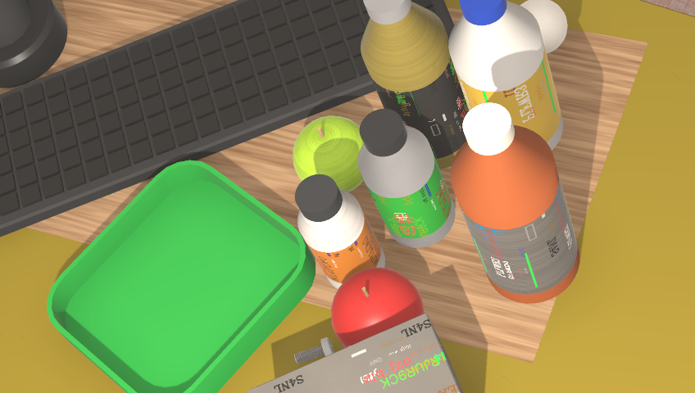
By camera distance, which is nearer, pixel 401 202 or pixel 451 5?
pixel 401 202

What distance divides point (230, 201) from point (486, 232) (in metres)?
0.257

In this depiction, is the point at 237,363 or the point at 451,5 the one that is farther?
the point at 451,5

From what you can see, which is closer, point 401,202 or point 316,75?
point 401,202

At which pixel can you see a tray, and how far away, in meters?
[182, 284], 1.146 meters

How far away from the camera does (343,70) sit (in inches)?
46.81

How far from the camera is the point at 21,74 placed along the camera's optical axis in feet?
4.174

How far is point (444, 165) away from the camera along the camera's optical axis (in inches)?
44.85

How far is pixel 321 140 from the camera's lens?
111.5 centimetres

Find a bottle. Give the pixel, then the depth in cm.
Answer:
(506, 65), 102.5 cm

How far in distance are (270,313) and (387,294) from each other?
103 mm

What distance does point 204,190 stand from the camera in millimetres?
1183

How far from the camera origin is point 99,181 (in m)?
1.200

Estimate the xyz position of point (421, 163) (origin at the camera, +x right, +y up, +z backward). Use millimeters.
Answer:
(50, 23, -1039)

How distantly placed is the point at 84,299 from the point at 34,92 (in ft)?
0.654

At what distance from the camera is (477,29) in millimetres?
1014

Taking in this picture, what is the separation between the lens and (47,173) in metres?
1.213

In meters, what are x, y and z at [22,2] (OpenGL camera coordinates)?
(-0.269, 0.160, -1.263)

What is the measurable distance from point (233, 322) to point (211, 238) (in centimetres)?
7.5
